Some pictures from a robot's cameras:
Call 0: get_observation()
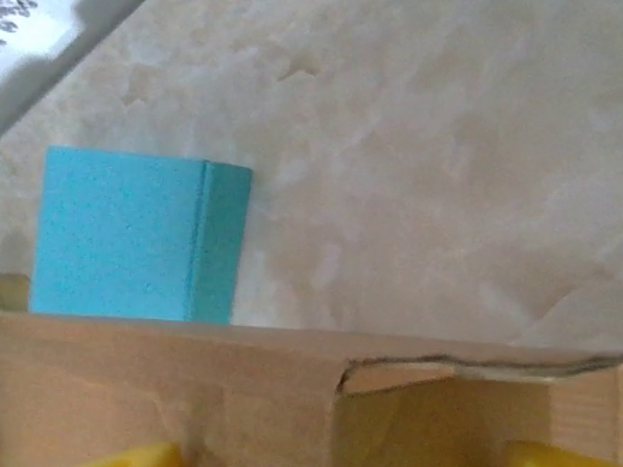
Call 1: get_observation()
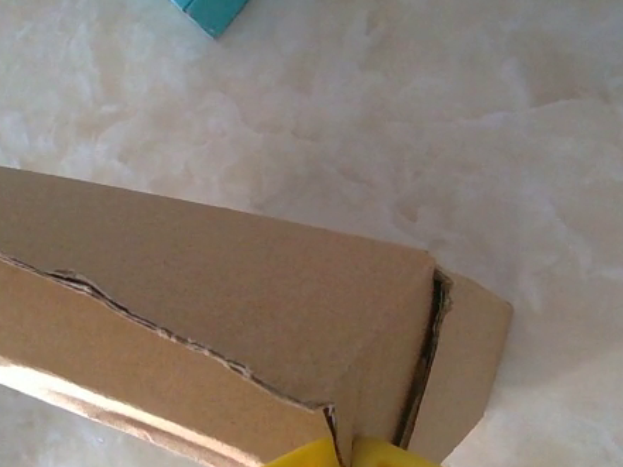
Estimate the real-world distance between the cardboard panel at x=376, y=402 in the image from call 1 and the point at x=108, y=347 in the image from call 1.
~7.0 cm
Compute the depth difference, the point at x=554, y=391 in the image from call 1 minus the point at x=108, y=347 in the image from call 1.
It's 10.0 cm deeper.
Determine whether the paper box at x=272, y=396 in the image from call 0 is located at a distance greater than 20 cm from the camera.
no
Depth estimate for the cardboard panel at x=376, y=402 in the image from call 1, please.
Depth: 8.4 cm.
